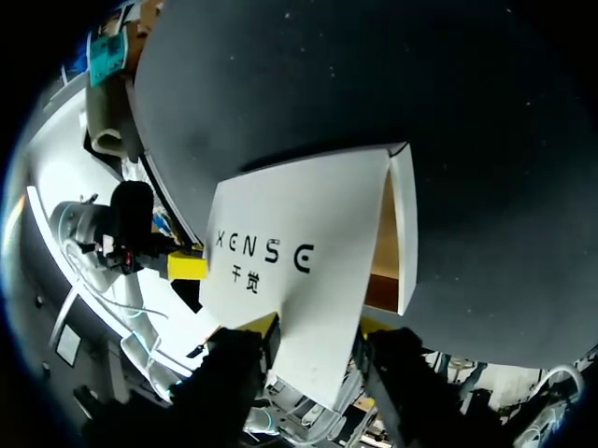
How far off is the surface at (244, 117) from whoever took this picture? From the viewpoint of this photo, the surface at (244, 117) is 16.5cm away.
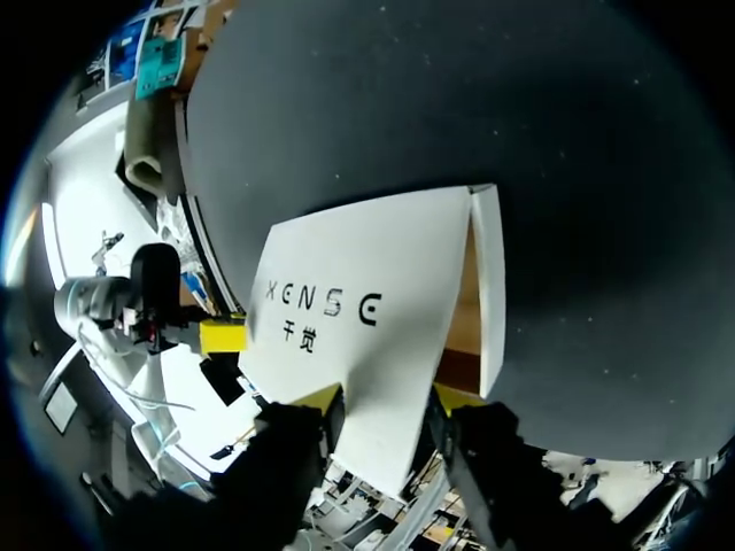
How far off is the surface at (555, 315) from whoever took this picture? From the viewpoint of this photo, the surface at (555, 315) is 13.2cm away.
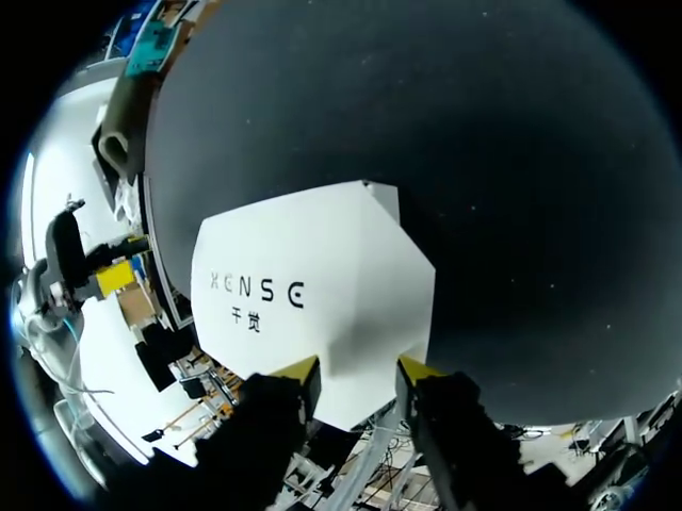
How far off is the surface at (269, 320) from whoever took this picture? From the viewpoint of this photo, the surface at (269, 320) is 14.8cm away.
